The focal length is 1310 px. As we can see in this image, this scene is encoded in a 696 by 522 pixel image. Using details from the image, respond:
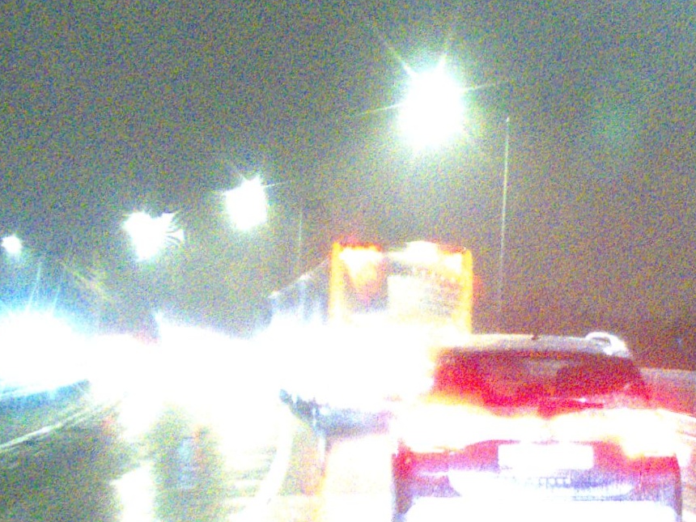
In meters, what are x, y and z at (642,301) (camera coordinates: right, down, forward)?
(1.57, 0.20, 6.85)

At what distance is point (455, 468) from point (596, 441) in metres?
0.76

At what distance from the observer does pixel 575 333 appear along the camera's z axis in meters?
7.06

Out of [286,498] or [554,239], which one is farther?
[286,498]

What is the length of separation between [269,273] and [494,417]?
70337mm

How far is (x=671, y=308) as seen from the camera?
6856 mm

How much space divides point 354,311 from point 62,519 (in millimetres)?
10784

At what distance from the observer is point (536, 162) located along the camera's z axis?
22.6ft

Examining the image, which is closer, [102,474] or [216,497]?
[216,497]

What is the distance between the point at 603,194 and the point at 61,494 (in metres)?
8.10

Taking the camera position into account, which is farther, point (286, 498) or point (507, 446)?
point (286, 498)

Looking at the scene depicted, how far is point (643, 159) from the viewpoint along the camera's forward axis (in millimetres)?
6972

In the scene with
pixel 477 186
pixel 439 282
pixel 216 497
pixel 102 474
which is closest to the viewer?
pixel 477 186

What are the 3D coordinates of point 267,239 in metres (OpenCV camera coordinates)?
(-4.50, -1.18, 76.15)

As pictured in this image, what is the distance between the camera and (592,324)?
7039 mm

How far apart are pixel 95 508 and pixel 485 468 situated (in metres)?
6.44

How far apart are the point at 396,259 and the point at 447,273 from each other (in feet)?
2.92

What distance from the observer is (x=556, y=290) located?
273 inches

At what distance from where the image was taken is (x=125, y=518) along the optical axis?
38.4ft

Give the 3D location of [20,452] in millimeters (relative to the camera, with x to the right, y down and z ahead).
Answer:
(-4337, 2460, 18088)

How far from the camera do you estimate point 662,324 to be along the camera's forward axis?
271 inches

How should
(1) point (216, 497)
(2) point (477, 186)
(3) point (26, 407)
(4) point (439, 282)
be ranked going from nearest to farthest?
(2) point (477, 186)
(1) point (216, 497)
(4) point (439, 282)
(3) point (26, 407)

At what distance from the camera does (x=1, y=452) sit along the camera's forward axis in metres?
17.3
